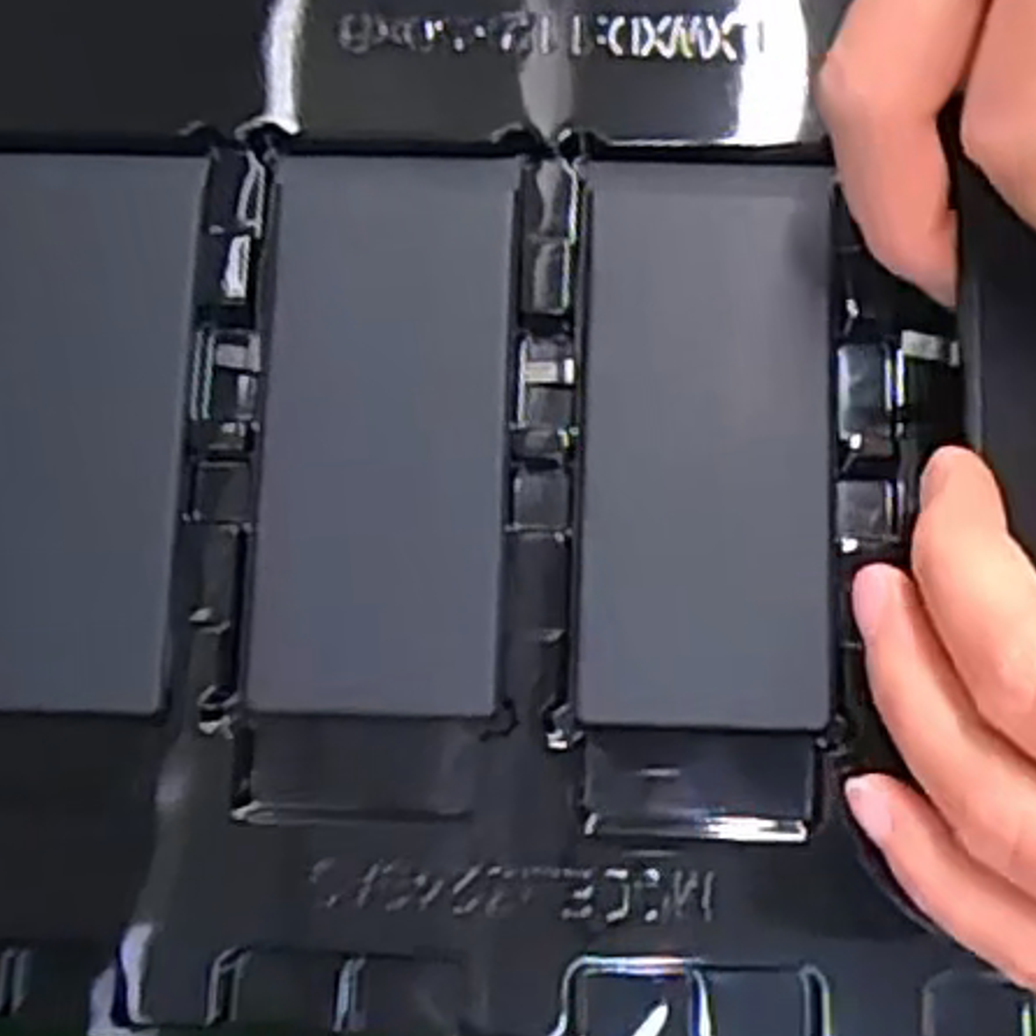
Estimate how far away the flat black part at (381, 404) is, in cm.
26.8
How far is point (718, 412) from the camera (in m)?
0.263
